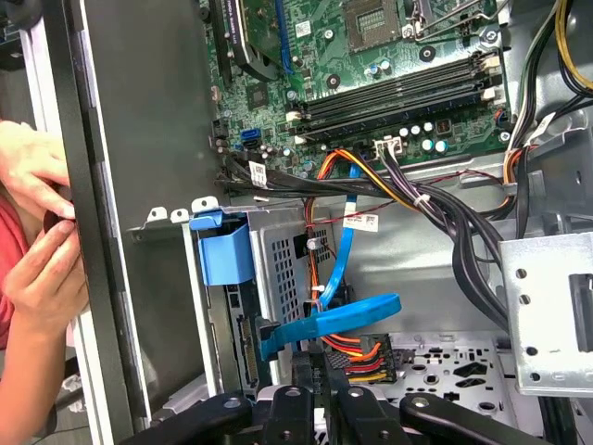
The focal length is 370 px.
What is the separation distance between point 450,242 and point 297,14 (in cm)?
23.3

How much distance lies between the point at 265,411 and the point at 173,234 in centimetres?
19.6

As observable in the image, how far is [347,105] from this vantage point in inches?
11.74

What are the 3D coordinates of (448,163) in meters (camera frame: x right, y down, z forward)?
(0.119, -0.049, 0.282)

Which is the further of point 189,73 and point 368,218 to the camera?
point 189,73

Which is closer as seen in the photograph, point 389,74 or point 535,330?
point 535,330

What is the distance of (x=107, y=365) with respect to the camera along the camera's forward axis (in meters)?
0.21

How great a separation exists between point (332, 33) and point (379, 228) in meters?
0.17

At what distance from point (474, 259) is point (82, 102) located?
0.767ft

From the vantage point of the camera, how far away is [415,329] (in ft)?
1.04

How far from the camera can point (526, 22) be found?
0.26 m

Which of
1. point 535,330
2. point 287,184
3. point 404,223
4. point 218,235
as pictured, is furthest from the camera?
point 404,223

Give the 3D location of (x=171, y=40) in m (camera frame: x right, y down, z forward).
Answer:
(-0.102, -0.156, 0.305)

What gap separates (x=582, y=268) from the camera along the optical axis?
5.15 inches

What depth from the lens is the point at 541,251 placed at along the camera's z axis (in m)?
0.14

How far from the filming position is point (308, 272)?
10.35 inches

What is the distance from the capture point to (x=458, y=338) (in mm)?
302

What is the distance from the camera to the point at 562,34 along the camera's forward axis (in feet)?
0.74

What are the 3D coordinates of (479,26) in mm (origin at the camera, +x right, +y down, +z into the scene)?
(133, -144, 262)

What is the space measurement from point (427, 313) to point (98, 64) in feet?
0.98

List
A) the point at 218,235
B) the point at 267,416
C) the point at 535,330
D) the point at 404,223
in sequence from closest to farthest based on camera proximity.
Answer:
the point at 267,416 → the point at 535,330 → the point at 218,235 → the point at 404,223

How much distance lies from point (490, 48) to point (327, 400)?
0.866 ft
